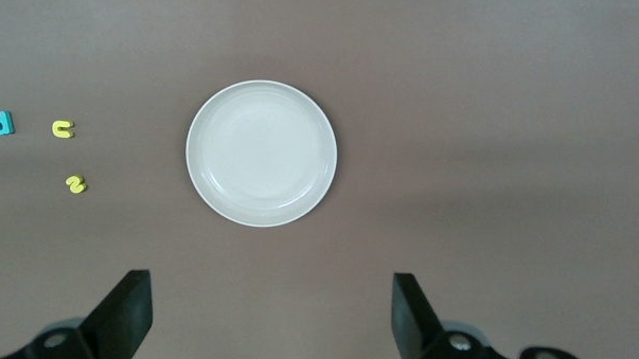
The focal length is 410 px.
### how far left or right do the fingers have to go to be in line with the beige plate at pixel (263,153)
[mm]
39 left

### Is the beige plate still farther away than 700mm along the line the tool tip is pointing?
no

